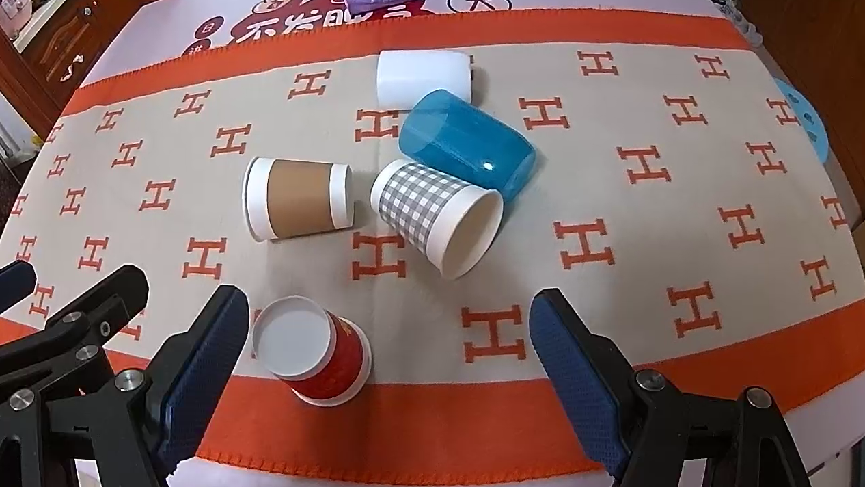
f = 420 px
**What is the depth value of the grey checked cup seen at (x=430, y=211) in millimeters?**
It's about 301mm away.

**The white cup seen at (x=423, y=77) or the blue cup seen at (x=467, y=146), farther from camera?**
The white cup is more distant.

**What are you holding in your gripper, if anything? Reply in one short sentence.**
I'm not holding anything.

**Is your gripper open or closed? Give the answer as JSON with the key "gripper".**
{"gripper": "open"}

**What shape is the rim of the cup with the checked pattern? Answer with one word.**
Round

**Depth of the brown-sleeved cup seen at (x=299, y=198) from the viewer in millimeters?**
340mm or so.

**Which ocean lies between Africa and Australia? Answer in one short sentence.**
The Indian Ocean lies between Africa and Australia.

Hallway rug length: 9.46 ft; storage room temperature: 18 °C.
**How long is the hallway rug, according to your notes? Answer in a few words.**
9.46 ft

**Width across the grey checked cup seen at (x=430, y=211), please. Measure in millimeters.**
Probably around 62mm.

